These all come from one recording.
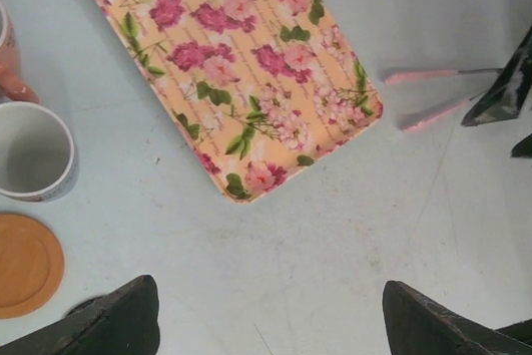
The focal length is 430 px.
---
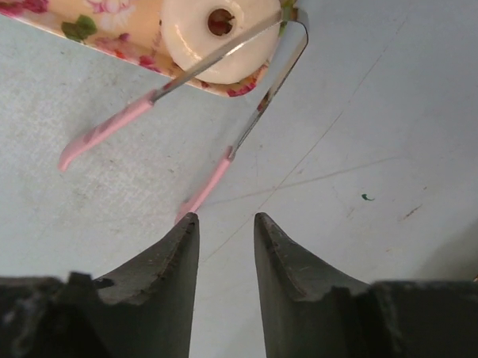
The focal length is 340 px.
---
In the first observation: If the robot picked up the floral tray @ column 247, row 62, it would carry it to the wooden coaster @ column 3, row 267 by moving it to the left in the frame.
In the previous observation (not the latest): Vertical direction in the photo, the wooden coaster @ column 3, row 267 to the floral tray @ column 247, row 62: up.
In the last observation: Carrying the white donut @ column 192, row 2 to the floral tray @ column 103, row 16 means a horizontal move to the left in the frame.
